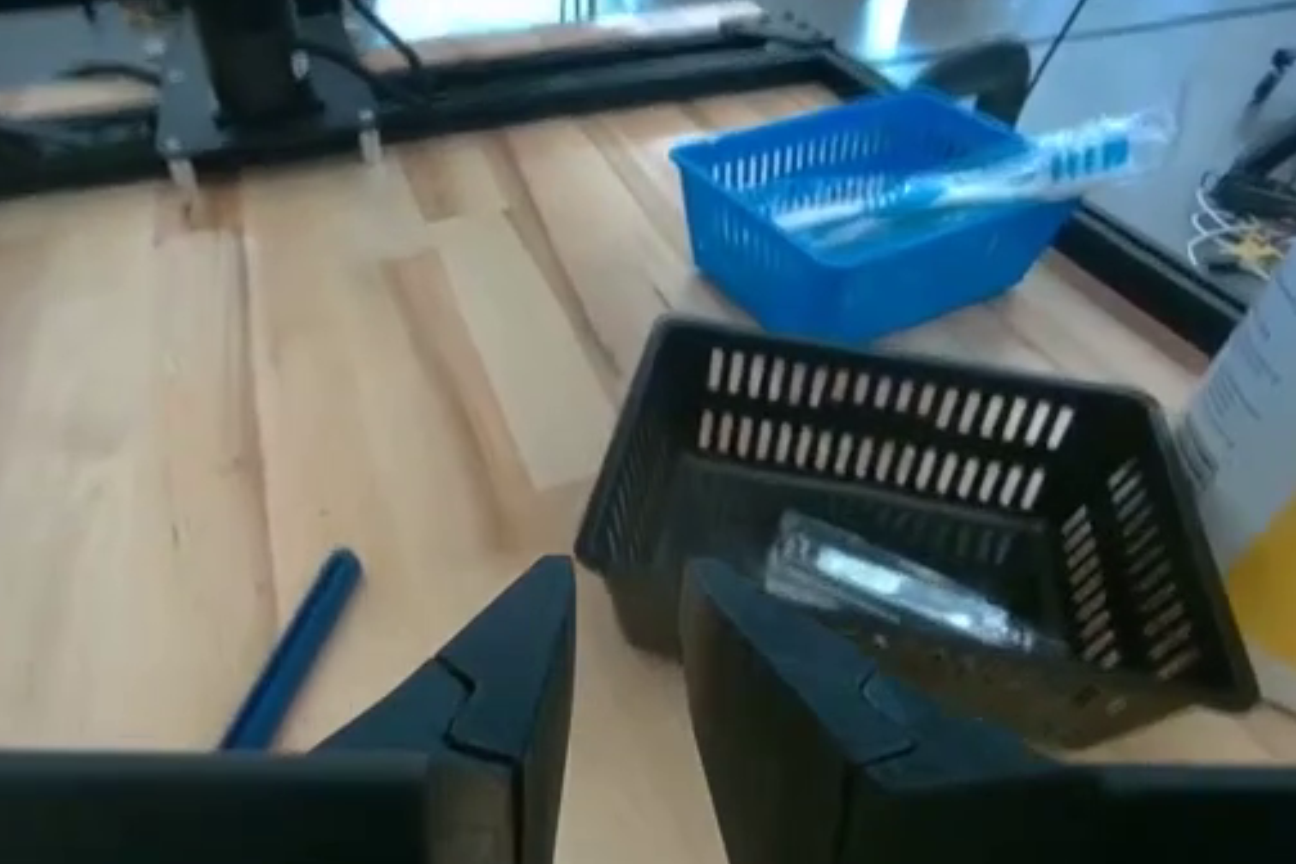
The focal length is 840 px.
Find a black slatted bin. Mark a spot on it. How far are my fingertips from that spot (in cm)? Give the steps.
Where the fingertips would meet: pixel (645, 589), depth ≈ 10.9 cm
Black slatted bin: pixel (996, 469), depth ≈ 27.8 cm
Forward = object depth − fingertip depth = 27.8 − 10.9 = 16.9 cm
Right of the fingertips ≈ 13.4 cm
Down from the fingertips ≈ -1.1 cm
Straight-line distance = √(forward² + right² + down²) = √(16.9² + 13.4² + (-1.1)²) = 21.6 cm
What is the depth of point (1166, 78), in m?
2.722
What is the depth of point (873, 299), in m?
0.338
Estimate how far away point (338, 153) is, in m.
0.497
